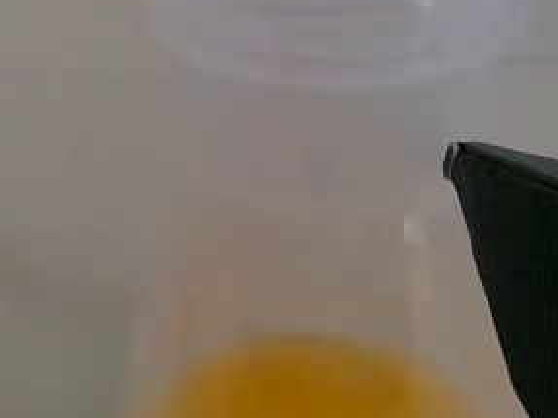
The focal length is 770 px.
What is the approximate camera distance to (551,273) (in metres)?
0.084

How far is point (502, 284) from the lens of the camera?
0.311 feet

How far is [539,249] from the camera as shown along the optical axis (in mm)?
86

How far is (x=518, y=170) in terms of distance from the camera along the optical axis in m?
0.092

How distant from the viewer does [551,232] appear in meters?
0.083

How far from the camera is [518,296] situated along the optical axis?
91 millimetres

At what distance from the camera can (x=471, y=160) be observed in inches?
4.04
